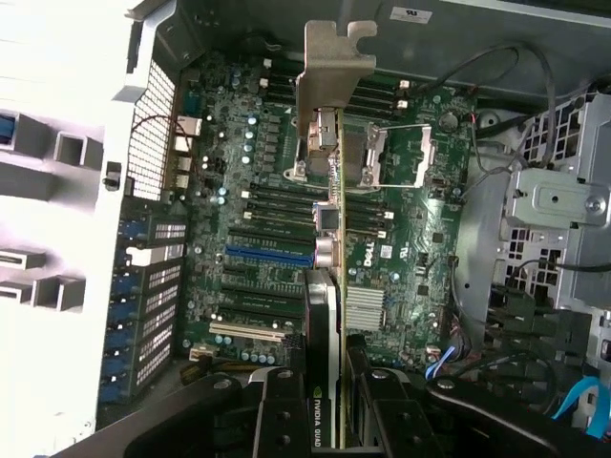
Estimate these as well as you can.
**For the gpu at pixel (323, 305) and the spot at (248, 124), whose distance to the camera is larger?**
The spot at (248, 124).

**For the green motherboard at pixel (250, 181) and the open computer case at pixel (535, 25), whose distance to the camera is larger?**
The green motherboard.

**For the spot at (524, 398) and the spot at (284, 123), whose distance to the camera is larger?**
The spot at (284, 123).

